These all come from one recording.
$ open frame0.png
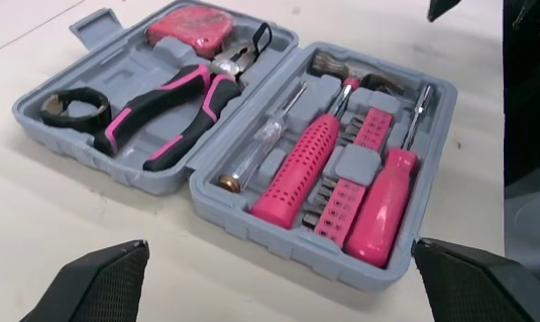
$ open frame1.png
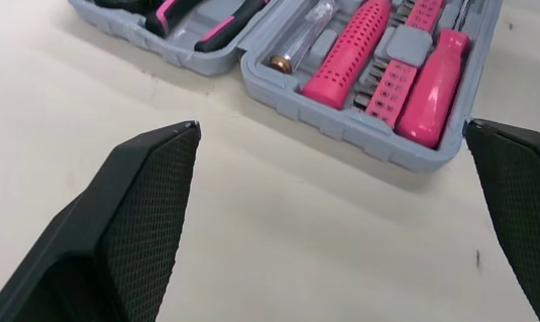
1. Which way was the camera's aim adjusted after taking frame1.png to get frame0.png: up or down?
up
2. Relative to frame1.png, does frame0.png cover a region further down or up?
up
